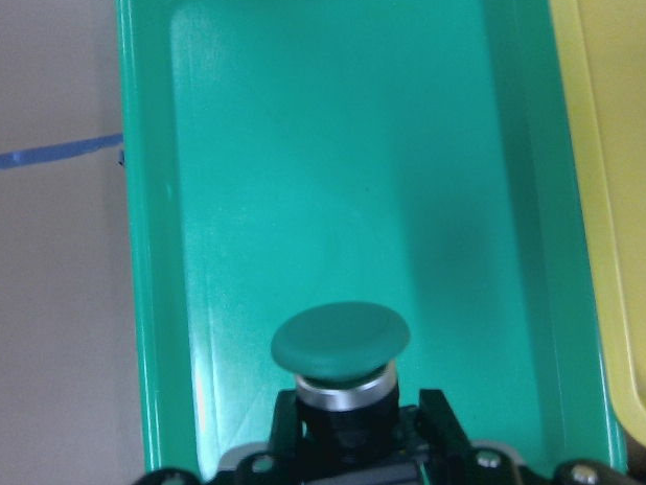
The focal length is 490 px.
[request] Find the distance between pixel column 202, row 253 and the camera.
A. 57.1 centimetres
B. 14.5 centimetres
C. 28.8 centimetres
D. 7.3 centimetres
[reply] C
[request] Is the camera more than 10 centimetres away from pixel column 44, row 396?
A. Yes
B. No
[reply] A
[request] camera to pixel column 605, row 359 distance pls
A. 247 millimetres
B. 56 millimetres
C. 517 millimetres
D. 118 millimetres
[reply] A
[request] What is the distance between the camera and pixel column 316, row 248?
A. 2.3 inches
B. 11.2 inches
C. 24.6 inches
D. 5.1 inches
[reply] B
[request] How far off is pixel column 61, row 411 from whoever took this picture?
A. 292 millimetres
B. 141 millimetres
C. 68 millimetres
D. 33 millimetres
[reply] A
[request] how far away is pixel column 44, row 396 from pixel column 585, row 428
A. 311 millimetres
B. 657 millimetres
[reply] A
